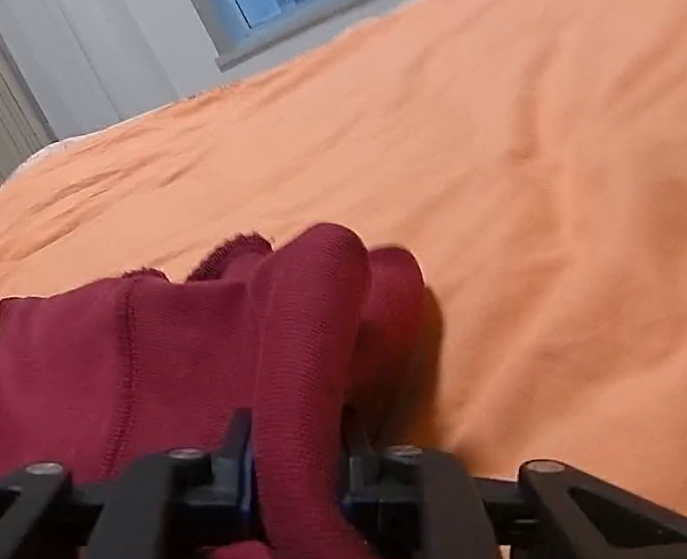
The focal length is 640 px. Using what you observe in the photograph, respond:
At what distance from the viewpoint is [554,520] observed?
0.077m

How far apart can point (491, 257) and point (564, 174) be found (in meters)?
0.051

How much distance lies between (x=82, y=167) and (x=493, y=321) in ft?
1.960

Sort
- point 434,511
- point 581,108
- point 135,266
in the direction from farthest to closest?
point 135,266 → point 581,108 → point 434,511

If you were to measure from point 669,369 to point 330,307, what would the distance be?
8.2cm

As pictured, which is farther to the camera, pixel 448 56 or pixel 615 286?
pixel 448 56

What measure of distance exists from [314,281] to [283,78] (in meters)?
0.598

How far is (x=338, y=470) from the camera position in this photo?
10.7 centimetres

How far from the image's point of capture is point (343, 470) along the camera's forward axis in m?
0.107

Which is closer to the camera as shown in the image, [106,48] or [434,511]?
[434,511]

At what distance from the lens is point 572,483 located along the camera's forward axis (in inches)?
3.47

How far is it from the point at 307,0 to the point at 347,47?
9.054ft

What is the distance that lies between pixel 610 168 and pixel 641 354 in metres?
0.098

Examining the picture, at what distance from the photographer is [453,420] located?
0.172 m

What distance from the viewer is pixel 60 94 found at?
273.1 centimetres

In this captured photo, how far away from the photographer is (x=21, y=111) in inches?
107.54

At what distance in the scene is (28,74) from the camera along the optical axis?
268.4 cm

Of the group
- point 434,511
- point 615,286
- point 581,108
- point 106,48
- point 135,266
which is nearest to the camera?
point 434,511

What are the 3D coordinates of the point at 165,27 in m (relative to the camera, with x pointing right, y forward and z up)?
(-0.786, 2.681, 1.135)

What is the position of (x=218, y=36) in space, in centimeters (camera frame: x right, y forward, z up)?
(-56.7, 280.9, 112.5)

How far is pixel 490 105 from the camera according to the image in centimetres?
34.2

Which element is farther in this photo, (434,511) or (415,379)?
(415,379)

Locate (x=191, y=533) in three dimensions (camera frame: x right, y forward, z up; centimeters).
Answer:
(-2.2, 9.0, -3.8)
